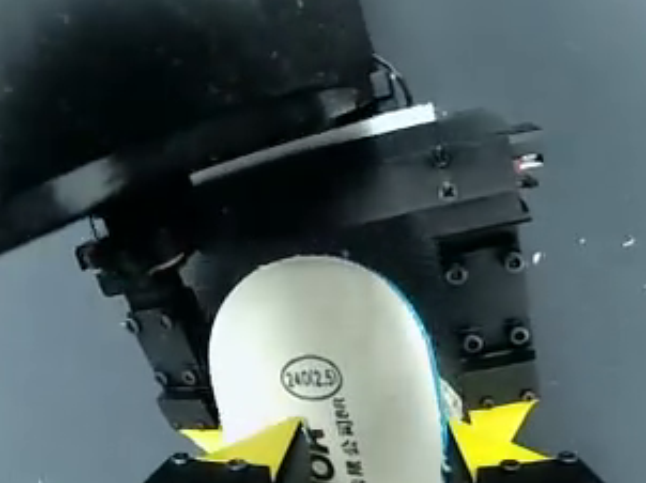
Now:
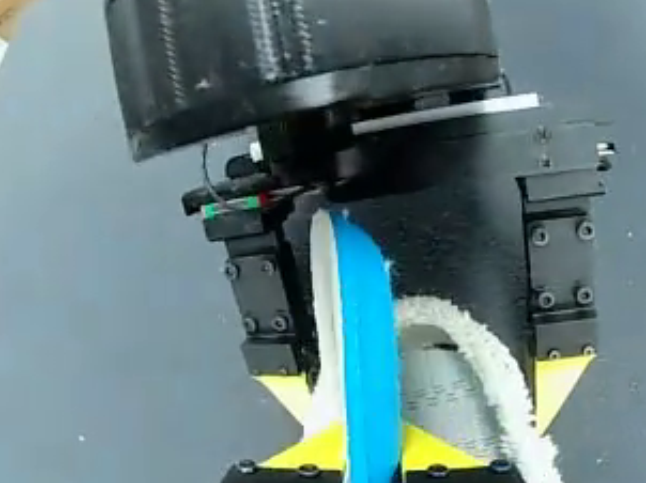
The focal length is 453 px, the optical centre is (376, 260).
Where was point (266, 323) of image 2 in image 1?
[177, 377]
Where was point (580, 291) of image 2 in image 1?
[513, 331]
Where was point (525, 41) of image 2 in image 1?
[457, 28]
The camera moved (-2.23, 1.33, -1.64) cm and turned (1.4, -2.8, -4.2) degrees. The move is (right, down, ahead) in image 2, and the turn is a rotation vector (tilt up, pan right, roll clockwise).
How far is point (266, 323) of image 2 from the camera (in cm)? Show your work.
Match in image 1: (177, 377)
Lens distortion: too large to triangulate
Estimated depth ≈ 15.4 cm
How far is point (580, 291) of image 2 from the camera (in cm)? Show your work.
Match in image 1: (513, 331)
Lens distortion: too large to triangulate
Estimated depth ≈ 12.5 cm
